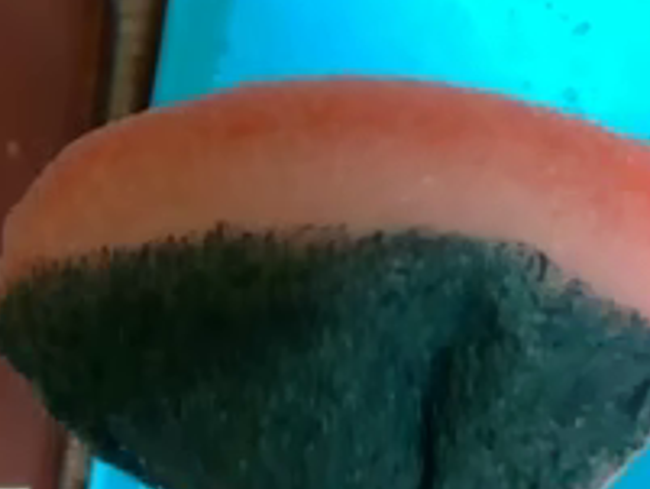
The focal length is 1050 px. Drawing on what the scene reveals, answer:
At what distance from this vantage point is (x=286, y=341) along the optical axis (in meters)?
0.071

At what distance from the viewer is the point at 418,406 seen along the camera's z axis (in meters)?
0.073

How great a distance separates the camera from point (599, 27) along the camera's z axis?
27.8 cm

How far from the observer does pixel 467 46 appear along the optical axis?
0.911 feet

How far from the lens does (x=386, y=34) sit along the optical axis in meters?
0.276

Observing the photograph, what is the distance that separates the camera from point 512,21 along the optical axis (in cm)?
27.6
